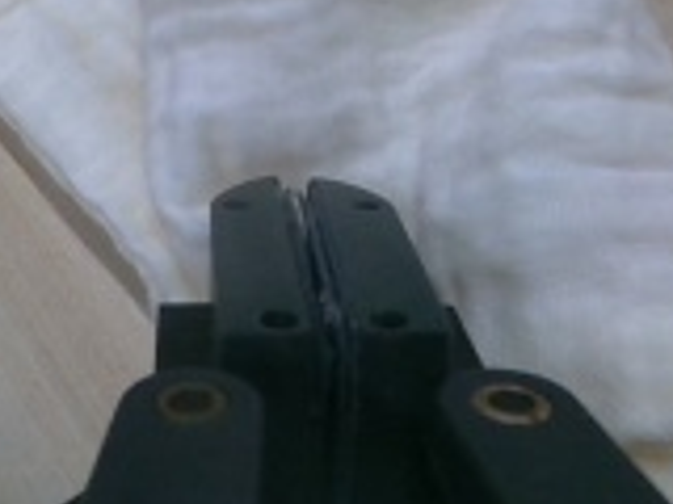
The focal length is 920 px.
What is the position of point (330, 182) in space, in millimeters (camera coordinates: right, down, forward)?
(-1, -7, 97)

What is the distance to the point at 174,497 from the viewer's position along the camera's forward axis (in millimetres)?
59

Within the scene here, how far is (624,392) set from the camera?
8.9 centimetres

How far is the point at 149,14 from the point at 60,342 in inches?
1.81

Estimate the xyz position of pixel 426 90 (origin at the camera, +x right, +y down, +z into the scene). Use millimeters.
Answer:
(10, -19, 107)

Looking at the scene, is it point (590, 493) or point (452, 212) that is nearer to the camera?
point (590, 493)

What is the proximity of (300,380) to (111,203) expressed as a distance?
1.76 inches

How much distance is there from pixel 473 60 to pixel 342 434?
5.0 cm

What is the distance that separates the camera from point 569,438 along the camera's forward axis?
68 mm

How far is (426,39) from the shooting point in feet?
0.365

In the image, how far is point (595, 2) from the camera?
0.108m

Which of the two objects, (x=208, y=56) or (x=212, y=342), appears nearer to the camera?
(x=212, y=342)

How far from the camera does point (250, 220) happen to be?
9.0 cm

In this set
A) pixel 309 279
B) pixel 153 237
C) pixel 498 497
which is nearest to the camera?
pixel 498 497

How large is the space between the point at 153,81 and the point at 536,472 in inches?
2.84

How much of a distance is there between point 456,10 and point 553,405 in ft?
0.190

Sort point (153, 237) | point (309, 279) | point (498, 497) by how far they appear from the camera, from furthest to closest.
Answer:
point (153, 237)
point (309, 279)
point (498, 497)

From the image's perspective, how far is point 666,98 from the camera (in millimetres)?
102

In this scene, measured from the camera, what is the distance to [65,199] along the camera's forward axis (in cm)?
12.1

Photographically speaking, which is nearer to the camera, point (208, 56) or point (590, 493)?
point (590, 493)

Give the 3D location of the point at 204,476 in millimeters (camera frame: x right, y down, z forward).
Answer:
(-9, 15, 61)

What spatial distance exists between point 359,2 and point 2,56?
0.055m

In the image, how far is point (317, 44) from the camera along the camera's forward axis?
113 millimetres
